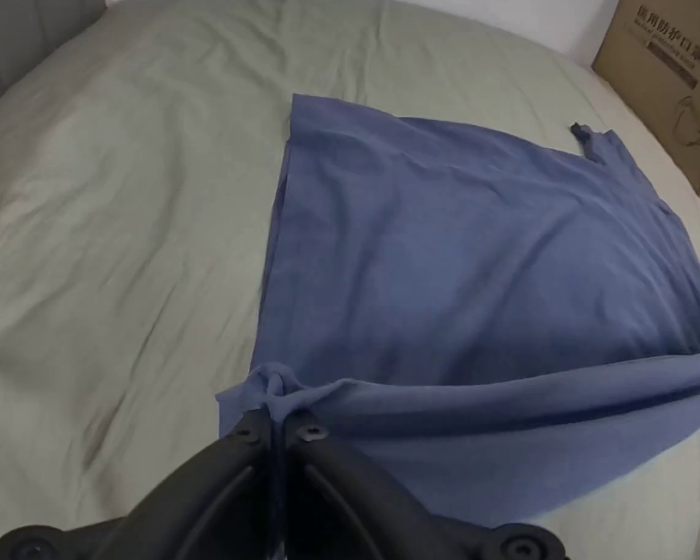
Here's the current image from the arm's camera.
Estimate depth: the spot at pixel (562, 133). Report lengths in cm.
45.9 cm.
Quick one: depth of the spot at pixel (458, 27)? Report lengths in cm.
67.5 cm.
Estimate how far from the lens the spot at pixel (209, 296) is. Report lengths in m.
0.214 m.
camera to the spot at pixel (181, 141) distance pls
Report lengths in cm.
28.8 cm.
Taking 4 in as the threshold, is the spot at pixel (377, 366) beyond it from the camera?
Yes.
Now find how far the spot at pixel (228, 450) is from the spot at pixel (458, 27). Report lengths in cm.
92.6 cm.
